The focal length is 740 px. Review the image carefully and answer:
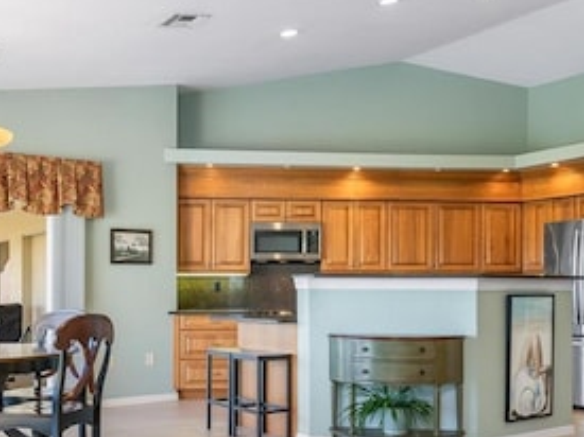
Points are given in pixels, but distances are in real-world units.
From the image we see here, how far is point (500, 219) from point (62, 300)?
4731 mm

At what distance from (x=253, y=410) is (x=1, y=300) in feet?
11.6

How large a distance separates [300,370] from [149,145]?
322 cm

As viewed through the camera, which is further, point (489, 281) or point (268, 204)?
point (268, 204)

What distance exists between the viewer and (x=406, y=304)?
497cm

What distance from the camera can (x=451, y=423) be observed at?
4822 mm

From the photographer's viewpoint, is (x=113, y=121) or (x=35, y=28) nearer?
(x=35, y=28)

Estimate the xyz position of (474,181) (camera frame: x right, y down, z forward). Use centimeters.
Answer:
(205, -40, 834)

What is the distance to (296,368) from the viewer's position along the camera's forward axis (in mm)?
5269

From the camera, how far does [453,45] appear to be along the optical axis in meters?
7.59

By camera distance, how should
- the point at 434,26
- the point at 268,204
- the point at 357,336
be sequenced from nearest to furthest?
the point at 357,336, the point at 434,26, the point at 268,204

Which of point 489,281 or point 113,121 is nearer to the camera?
point 489,281

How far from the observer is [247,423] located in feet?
18.7

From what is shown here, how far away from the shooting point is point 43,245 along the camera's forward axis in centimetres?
714

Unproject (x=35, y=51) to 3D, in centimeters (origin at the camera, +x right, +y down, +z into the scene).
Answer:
(-188, -120, 577)

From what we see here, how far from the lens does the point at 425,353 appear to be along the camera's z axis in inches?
181

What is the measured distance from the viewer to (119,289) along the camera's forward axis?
7.21 metres

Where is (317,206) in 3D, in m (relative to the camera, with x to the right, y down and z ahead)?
(0.29, -0.11, 8.14)

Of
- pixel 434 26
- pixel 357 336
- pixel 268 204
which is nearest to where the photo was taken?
pixel 357 336

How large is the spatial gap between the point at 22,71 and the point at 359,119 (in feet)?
11.5

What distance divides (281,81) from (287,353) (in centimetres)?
370

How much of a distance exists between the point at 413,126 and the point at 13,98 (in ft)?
13.3

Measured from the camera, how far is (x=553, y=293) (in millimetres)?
5246
